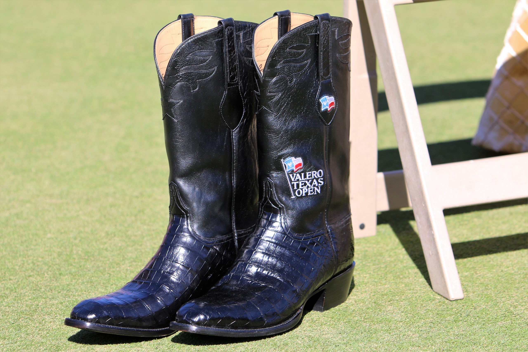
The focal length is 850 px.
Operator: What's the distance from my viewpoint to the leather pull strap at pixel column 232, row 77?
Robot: Approx. 1074 millimeters.
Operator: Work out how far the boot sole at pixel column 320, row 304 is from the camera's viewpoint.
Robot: Approx. 1080 millimeters.
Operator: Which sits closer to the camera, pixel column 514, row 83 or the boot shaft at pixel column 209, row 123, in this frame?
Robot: The boot shaft at pixel column 209, row 123.
